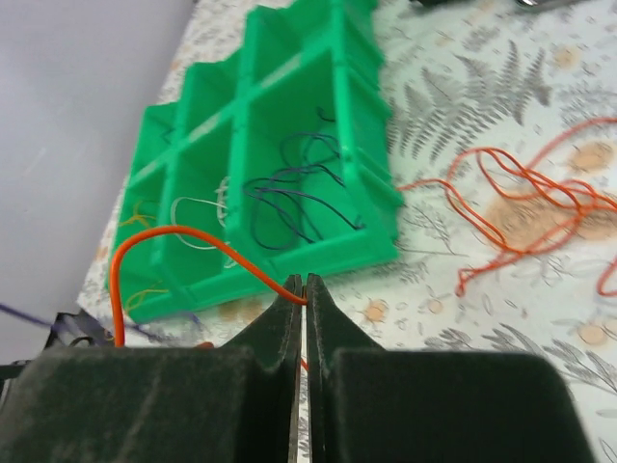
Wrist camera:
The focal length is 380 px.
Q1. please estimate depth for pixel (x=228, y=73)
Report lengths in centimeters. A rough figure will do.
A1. 53 cm or so.

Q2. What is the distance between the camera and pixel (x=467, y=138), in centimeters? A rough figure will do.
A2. Depth: 29 cm.

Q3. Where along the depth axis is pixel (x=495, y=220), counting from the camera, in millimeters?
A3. Roughly 255 mm.

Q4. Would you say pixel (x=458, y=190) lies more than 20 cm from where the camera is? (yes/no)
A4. yes

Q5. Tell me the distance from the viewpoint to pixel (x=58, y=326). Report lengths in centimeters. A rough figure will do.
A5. It's about 74 cm away.

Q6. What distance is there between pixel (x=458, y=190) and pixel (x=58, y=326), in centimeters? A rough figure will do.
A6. My estimate is 79 cm.

